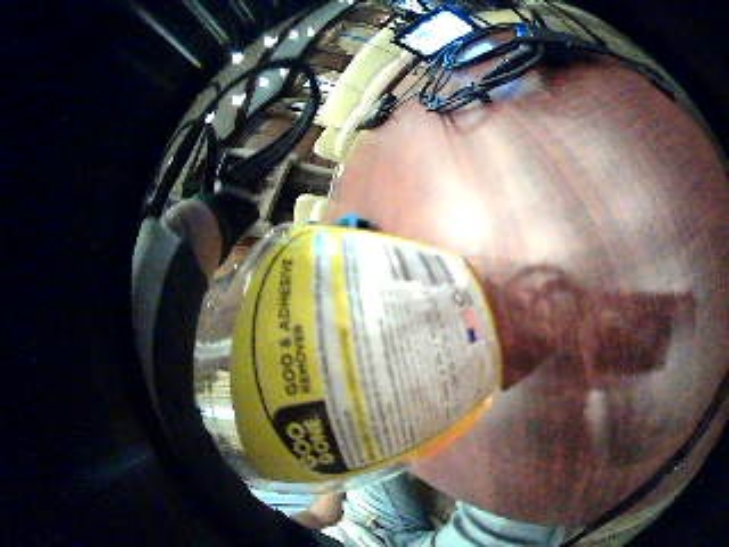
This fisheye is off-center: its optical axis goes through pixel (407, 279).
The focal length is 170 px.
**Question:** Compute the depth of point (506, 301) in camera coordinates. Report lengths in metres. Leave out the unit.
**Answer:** 0.087

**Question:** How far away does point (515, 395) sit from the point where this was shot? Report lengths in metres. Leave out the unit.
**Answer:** 0.077

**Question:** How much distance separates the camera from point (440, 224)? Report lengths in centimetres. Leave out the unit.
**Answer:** 12.8

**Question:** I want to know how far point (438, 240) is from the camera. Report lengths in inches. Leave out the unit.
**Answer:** 5.1

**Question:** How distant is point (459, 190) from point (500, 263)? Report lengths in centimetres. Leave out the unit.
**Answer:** 6.3

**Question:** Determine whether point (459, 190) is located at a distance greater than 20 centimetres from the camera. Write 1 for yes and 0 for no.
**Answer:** 0

